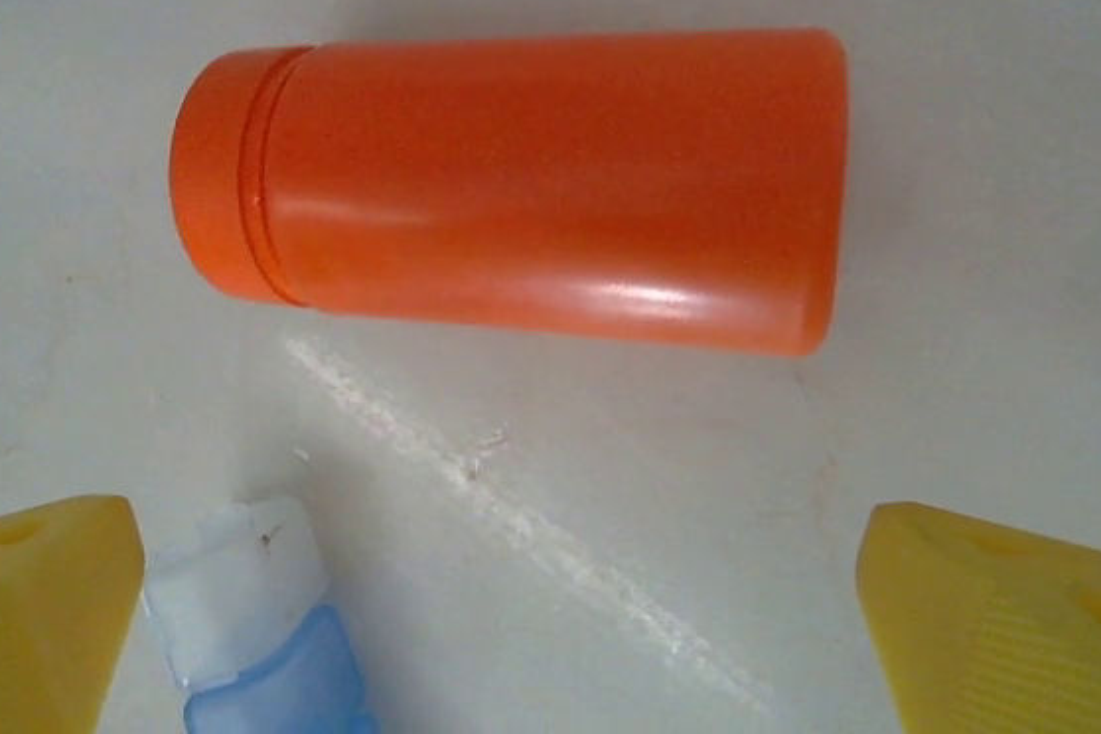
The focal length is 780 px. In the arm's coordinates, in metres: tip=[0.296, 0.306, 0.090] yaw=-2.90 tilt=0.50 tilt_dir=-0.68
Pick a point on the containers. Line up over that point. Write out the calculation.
Containers: pixel (255, 646)
Going straight down, the gripper lands at: (605, 394)
Error right in the picture ≈ -0.070 m
Error up in the picture ≈ -0.055 m
Picture right, in the arm's axes = (cos(yaw), sin(yaw)) = (cos(-2.90), sin(-2.90)) = (-0.971, -0.239)
Picture up, in the arm's axes = (-sin(yaw), cos(yaw)) = (0.239, -0.971)
Move = error right × picture right + error up × picture up = -0.070 × (-0.971, -0.239) + (-0.055) × (0.239, -0.971) = (0.055, 0.070) m
New position = tip + move = (0.296, 0.306) + (0.055, 0.070) = (0.351, 0.376) m
Length of the move = √(0.055² + 0.070²) = 0.089 m
Lined up already (within 0.02 m)? 0.089 ≥ 0.02, so no
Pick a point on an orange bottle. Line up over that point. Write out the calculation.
Orange bottle: pixel (513, 190)
Going straight down, the gripper lands at: (605, 394)
Error right in the picture ≈ -0.005 m
Error up in the picture ≈ 0.042 m
Picture right, in the arm's axes = (cos(yaw), sin(yaw)) = (cos(-2.90), sin(-2.90)) = (-0.971, -0.239)
Picture up, in the arm's axes = (-sin(yaw), cos(yaw)) = (0.239, -0.971)
Move = error right × picture right + error up × picture up = -0.005 × (-0.971, -0.239) + 0.042 × (0.239, -0.971) = (0.015, -0.040) m
New position = tip + move = (0.296, 0.306) + (0.015, -0.040) = (0.311, 0.266) m
Length of the move = √(0.015² + (-0.040)²) = 0.043 m
Lined up already (within 0.02 m)? 0.043 ≥ 0.02, so no
